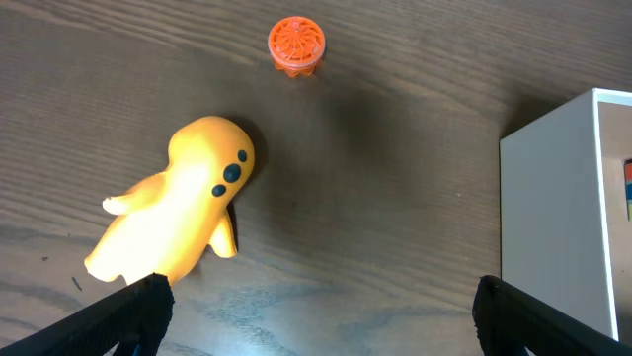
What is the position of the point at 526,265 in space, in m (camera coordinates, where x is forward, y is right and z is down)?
(0.245, 0.160, 0.067)

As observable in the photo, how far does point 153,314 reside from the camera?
89mm

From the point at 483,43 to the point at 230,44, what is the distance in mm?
257

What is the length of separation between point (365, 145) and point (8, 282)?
12.27 inches

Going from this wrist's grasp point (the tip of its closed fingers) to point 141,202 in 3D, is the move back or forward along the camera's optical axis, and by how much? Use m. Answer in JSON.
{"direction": "forward", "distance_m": 0.106}

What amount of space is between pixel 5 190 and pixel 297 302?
0.858ft

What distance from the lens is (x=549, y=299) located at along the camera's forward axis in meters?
0.22

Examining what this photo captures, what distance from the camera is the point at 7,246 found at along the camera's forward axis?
0.26 meters

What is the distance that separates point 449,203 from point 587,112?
11.9 cm

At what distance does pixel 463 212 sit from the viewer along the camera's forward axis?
28.7cm

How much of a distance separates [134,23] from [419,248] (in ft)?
1.12

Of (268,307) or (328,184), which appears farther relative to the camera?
(328,184)

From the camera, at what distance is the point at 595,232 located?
18.7cm

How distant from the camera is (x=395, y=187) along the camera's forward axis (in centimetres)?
28.8

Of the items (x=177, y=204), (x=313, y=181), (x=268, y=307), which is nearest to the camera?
(x=177, y=204)

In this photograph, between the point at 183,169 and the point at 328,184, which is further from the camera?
the point at 328,184

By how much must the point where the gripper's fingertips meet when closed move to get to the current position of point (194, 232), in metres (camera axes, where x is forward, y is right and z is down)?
(0.128, -0.086, 0.004)

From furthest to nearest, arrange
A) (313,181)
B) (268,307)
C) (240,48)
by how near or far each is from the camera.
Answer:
(240,48), (313,181), (268,307)

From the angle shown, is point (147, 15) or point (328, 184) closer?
point (328, 184)

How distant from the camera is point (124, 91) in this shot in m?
0.29

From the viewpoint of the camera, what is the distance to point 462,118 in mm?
308

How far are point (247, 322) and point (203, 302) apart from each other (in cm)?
3.9

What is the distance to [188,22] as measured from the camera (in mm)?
314

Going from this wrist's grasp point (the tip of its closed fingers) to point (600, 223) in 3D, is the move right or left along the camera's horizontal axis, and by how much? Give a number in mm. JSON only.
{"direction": "right", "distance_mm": 165}

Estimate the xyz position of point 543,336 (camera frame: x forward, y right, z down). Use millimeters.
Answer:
(65, 46, 32)

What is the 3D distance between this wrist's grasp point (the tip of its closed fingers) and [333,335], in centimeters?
18.6

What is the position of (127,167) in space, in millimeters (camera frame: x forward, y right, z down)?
(277, -166, -10)
